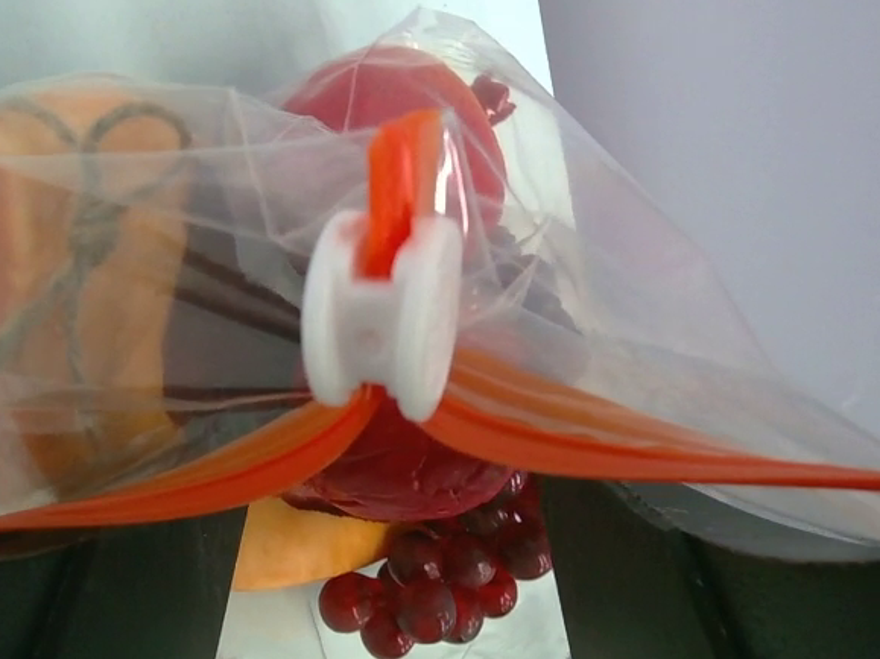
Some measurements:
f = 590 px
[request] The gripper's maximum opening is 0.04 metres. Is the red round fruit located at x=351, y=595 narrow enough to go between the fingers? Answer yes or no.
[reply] Yes.
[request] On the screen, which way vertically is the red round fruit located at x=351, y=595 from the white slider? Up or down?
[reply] Down.
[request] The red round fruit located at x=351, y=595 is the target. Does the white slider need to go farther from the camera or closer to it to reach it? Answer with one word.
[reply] Farther.
